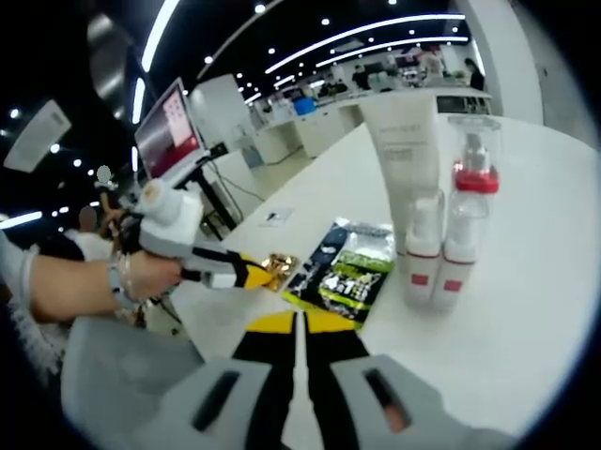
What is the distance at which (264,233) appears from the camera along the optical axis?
0.388 metres

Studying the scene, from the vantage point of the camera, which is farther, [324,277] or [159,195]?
[324,277]

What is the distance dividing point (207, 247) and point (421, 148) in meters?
0.260

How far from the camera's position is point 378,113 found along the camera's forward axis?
11.8 cm

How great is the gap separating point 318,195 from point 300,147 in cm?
365.3

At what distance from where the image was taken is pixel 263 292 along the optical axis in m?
0.264

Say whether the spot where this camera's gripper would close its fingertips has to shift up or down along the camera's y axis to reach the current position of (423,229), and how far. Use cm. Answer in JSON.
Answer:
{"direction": "up", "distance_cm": 5.2}

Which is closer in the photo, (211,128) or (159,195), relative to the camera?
(159,195)

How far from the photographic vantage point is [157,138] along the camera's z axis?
46.5cm

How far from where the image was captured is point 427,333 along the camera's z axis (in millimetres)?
136

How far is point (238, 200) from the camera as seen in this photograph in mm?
2072

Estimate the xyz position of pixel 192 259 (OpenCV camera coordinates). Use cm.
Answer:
(-12.2, 4.0, 19.6)

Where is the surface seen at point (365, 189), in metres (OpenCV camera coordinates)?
(0.128, -0.068, 0.374)

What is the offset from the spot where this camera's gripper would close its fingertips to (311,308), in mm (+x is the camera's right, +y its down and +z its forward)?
(0, 44, 86)

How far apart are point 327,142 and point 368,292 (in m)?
2.767

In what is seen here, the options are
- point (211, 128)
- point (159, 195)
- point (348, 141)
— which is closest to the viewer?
point (159, 195)

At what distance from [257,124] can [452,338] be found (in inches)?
186.19

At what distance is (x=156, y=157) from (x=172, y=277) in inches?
21.49

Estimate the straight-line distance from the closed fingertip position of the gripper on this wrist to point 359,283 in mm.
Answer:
105

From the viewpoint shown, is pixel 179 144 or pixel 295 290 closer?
pixel 295 290

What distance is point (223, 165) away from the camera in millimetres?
1937

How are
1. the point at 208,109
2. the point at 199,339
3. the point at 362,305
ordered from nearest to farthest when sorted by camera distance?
the point at 362,305
the point at 199,339
the point at 208,109

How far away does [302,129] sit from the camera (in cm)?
273.3

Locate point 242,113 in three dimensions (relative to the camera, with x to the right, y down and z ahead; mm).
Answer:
(-1321, -2480, 3797)

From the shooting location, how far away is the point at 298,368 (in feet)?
0.522

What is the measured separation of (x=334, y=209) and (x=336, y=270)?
14.6cm

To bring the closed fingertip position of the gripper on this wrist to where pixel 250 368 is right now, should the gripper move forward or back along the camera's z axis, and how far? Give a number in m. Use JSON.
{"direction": "back", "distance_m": 0.074}
